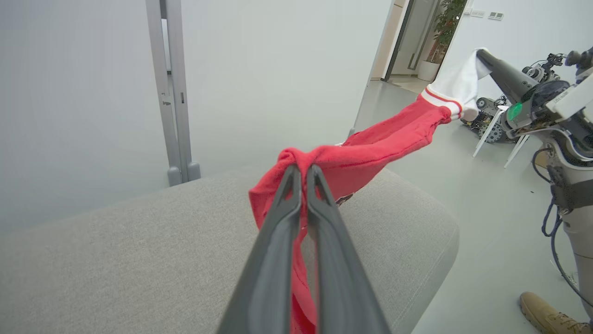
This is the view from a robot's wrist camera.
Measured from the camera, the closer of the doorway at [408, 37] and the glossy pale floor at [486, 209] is the glossy pale floor.
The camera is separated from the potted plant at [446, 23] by 426cm.
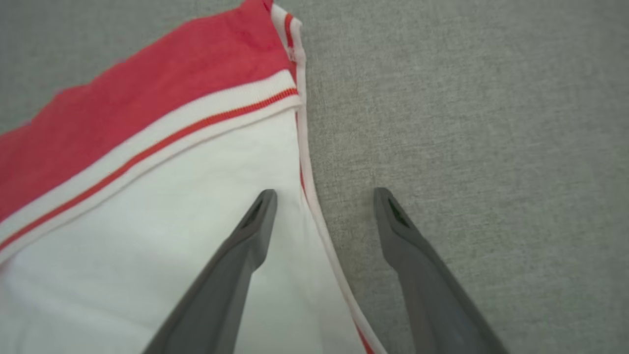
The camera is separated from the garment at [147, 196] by 11cm.
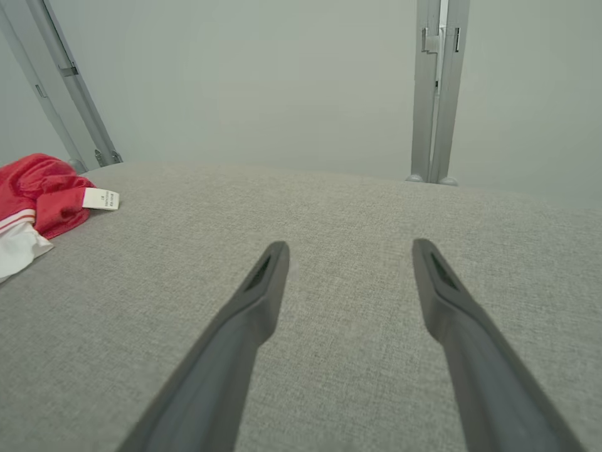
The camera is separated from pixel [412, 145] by 60cm.
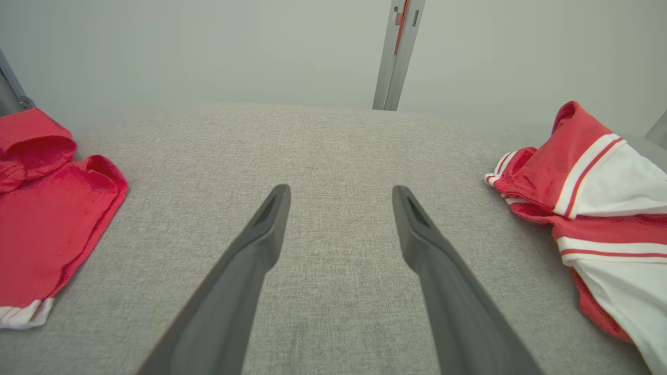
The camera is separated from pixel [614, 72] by 71cm.
